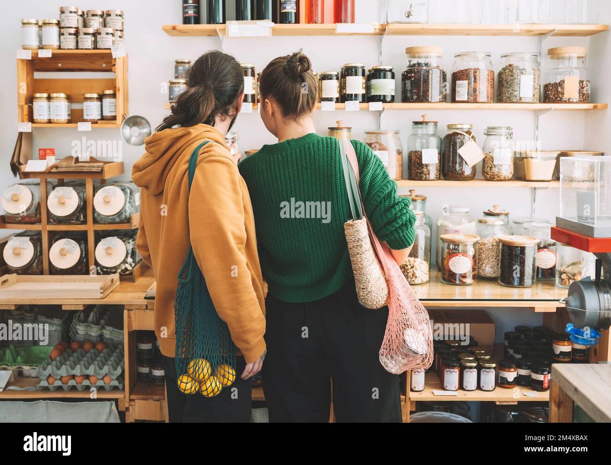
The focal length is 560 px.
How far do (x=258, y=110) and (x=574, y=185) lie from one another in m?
1.49

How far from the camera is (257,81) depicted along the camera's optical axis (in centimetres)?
253

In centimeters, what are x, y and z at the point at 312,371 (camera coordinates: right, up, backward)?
(2, -38, -152)

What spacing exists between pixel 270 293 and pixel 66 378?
1.16 metres

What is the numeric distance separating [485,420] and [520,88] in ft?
4.86

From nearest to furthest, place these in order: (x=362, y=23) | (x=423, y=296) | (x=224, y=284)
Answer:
(x=224, y=284), (x=423, y=296), (x=362, y=23)

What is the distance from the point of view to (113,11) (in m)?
2.49

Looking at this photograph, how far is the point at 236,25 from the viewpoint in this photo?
237 centimetres

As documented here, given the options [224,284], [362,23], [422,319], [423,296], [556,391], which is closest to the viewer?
[556,391]

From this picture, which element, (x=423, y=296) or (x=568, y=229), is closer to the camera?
(x=568, y=229)

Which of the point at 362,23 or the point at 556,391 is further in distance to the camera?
the point at 362,23

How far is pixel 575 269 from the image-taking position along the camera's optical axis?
2.34m

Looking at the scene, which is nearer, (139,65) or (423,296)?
(423,296)

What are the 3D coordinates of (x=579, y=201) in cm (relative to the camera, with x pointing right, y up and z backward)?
(58, 7, -119)

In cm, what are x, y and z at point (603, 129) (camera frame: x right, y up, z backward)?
(132, 45, -248)

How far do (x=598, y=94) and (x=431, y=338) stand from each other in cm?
162

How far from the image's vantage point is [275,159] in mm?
1446

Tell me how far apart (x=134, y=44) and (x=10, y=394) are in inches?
63.4

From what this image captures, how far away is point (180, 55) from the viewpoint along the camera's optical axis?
2.61 metres

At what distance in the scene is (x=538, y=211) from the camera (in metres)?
2.68

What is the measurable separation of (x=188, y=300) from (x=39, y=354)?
1372 mm

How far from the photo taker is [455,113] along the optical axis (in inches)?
104

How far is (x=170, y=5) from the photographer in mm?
2580
